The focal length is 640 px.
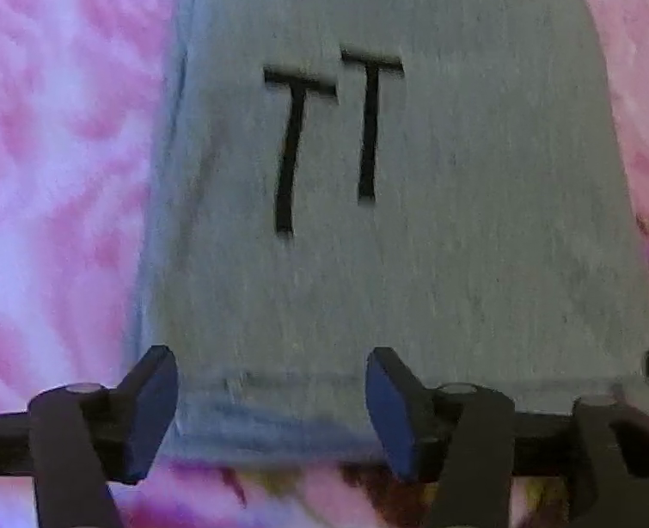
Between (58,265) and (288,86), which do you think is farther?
(288,86)

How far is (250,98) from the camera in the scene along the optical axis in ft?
0.82

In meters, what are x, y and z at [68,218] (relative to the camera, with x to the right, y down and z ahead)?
(-0.092, -0.016, 0.222)

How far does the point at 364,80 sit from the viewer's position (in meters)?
0.27

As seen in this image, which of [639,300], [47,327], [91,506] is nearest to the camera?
[91,506]

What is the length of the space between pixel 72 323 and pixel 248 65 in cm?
12.5

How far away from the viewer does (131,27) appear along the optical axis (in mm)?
253

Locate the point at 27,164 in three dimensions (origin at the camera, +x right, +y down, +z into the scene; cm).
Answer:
(-11.0, -3.6, 22.1)

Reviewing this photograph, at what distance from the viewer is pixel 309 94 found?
261mm

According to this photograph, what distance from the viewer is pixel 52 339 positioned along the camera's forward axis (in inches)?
8.19

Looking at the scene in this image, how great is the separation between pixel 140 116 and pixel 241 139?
0.04 m

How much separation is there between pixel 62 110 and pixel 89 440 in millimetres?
182

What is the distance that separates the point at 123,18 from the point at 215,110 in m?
0.06

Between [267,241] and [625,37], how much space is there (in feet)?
1.01

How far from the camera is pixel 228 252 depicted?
23.1 cm

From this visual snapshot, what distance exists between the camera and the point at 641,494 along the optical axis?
6.9 centimetres

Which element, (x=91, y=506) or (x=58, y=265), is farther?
(x=58, y=265)

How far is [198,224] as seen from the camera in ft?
0.76

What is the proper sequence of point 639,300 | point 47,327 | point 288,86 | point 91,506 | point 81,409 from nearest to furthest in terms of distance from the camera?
point 91,506 → point 81,409 → point 47,327 → point 288,86 → point 639,300

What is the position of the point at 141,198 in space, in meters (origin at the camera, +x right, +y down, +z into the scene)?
(-0.067, -0.024, 0.231)

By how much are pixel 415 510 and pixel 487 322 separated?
0.268ft

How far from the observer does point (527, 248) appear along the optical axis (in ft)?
0.92
